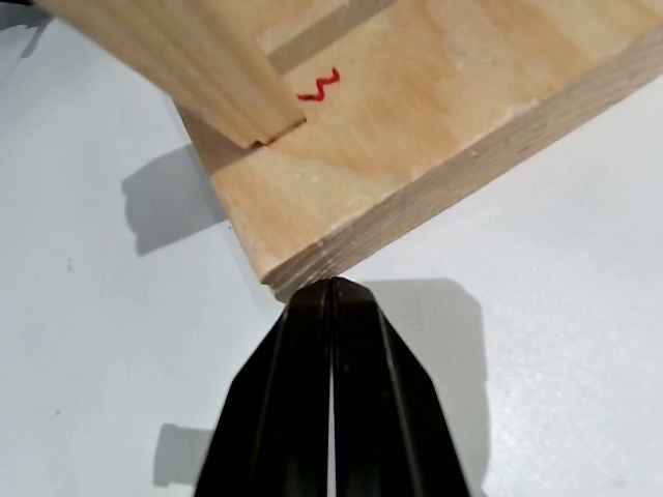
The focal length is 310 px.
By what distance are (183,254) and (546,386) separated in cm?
12.1

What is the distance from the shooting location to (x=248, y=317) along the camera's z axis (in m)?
0.098

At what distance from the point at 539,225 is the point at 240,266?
0.304 feet

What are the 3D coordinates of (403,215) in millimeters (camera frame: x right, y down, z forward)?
(22, -15, 94)

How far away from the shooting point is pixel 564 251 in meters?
0.089

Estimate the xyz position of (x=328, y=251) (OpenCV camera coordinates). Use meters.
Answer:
(-0.001, -0.004, 0.089)

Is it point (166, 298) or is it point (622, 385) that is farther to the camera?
point (166, 298)

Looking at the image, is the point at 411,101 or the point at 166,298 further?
the point at 166,298

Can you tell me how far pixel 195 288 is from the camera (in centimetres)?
11.0

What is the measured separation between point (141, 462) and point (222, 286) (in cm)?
5.7

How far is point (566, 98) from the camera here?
3.24 inches

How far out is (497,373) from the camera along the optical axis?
8.5 cm

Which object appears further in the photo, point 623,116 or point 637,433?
point 623,116

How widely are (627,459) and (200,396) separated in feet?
0.370

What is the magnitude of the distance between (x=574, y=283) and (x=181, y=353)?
0.120 metres

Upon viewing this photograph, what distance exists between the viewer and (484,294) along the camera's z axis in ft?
0.298

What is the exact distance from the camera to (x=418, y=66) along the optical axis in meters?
0.091

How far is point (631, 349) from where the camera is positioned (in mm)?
79

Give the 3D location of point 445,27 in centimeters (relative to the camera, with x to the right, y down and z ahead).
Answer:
(3.4, -7.1, 9.3)

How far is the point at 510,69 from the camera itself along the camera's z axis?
0.083 m
